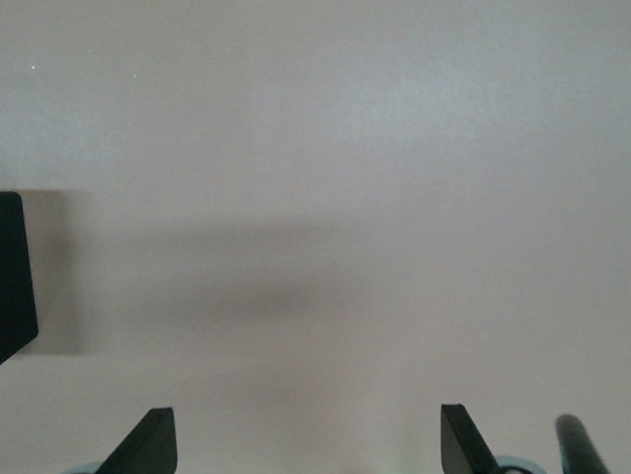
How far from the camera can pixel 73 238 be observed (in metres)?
0.669

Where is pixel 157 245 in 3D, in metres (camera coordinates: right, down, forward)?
(-0.227, 0.012, 0.661)

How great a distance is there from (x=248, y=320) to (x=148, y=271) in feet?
0.533

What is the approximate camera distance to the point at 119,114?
63.1 centimetres

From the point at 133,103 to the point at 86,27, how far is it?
11.1cm

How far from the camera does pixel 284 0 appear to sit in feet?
1.930

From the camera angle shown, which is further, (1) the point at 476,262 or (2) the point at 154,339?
(2) the point at 154,339

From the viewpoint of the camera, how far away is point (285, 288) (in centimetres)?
65.8

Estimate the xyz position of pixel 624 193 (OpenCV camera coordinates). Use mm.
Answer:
(427, -60, 598)

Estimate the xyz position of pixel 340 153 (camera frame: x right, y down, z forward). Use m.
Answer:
(0.035, -0.114, 0.618)

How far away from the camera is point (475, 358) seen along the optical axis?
2.153 feet

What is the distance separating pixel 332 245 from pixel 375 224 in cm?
6.8

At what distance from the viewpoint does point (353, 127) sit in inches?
24.02

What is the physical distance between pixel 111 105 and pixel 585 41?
2.081 feet

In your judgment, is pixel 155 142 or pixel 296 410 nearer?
pixel 155 142

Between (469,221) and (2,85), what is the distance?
667 millimetres

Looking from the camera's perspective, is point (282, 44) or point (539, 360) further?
point (539, 360)

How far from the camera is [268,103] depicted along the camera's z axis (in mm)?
613

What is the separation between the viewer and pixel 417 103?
1.962 feet

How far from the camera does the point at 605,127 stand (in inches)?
23.01

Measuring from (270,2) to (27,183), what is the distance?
1.389ft
